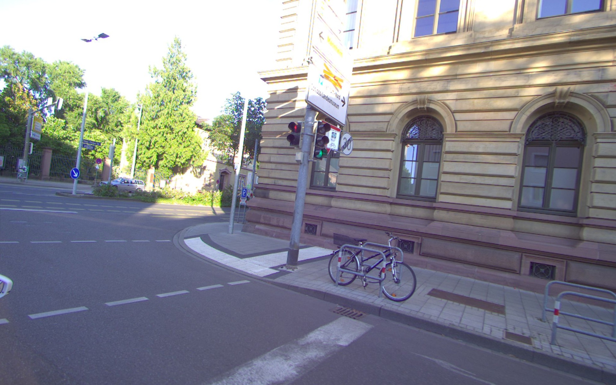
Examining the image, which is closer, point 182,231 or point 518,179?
point 518,179

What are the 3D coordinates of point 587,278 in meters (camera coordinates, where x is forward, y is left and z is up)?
(6.76, -5.94, -1.58)

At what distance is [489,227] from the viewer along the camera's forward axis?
7885 mm

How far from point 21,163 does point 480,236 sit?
36.9m

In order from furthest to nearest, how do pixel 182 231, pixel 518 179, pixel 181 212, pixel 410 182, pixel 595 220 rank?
1. pixel 181 212
2. pixel 182 231
3. pixel 410 182
4. pixel 518 179
5. pixel 595 220

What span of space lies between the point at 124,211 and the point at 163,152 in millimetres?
29015

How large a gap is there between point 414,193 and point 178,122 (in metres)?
38.0

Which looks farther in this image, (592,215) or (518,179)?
(518,179)

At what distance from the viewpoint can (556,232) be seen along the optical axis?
7.49m

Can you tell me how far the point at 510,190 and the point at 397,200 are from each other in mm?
2857

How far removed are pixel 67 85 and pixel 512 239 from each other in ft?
237

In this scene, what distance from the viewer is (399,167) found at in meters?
9.69

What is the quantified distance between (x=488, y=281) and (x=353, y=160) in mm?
4800

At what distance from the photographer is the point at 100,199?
1822 centimetres

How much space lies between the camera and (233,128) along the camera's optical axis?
27.0 m

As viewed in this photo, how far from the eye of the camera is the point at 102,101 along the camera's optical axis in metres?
57.4

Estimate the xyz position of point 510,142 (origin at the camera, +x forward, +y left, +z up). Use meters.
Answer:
(7.80, -4.97, 1.38)

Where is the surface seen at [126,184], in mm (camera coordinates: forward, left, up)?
(32115, 18595, 1567)

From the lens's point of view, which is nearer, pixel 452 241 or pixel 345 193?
pixel 452 241

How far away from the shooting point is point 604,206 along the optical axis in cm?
682

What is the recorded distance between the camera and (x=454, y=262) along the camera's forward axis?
8178 mm

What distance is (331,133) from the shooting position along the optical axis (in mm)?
7148

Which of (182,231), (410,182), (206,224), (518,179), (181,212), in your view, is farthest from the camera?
(181,212)
